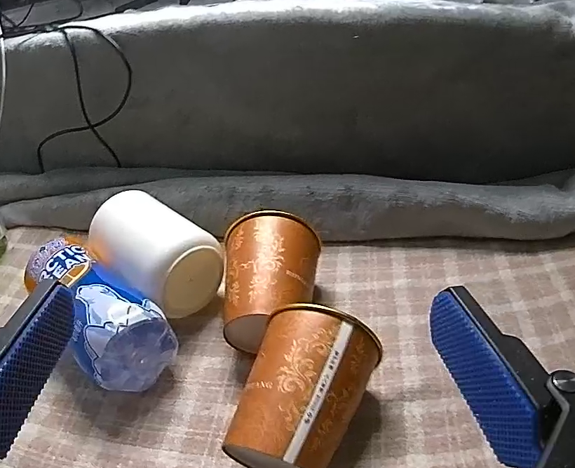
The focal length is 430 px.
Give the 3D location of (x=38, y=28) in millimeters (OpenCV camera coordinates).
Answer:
(-268, -214, 370)

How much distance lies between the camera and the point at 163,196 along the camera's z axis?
0.388 meters

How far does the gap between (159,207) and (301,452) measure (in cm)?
21.6

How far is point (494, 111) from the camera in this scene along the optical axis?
36.0cm

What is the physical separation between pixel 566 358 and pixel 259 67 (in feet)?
1.124

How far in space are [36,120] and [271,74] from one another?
260mm

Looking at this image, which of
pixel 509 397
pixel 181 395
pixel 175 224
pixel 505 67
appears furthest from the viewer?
pixel 505 67

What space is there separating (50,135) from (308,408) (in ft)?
1.265

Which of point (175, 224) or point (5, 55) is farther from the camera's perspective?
point (5, 55)

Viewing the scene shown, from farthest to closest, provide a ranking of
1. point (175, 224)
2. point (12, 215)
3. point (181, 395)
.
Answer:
1. point (12, 215)
2. point (175, 224)
3. point (181, 395)

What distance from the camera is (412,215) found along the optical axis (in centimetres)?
36.6

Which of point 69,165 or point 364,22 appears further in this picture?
point 69,165

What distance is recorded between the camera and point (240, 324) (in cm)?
26.6

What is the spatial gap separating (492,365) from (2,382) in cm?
10.1

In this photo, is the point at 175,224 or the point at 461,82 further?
the point at 461,82

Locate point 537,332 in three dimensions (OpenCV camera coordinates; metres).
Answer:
(0.187, 0.081, 0.281)

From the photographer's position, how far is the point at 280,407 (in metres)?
0.198

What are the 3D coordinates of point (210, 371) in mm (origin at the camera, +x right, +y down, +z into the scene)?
(-51, 95, 283)

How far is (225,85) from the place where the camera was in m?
0.364

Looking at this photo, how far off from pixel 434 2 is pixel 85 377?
418mm

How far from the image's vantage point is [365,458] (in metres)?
0.223

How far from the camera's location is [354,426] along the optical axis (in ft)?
0.793

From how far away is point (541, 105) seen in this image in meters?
0.351
